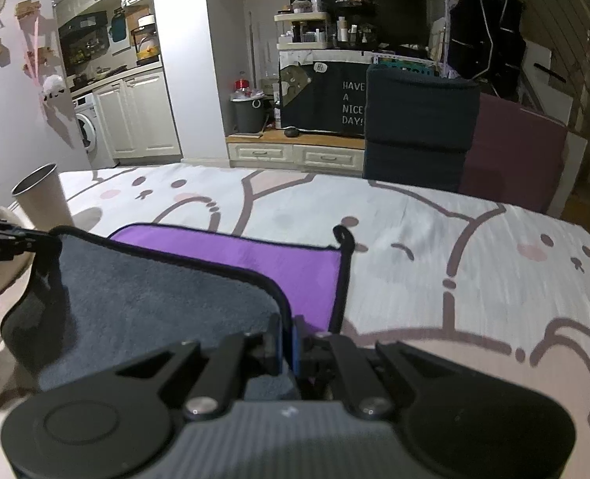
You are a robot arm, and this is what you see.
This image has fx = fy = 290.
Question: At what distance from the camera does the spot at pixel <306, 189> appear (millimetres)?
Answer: 375 millimeters

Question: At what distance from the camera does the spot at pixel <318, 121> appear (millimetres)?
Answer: 1845 millimeters

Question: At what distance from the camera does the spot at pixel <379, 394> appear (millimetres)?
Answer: 58 millimeters

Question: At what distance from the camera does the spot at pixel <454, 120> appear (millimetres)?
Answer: 790 millimeters

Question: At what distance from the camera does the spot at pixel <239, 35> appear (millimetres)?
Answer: 1793 millimeters

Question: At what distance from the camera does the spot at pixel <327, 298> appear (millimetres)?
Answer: 235 millimeters

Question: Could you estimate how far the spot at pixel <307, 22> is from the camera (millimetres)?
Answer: 1480 millimeters

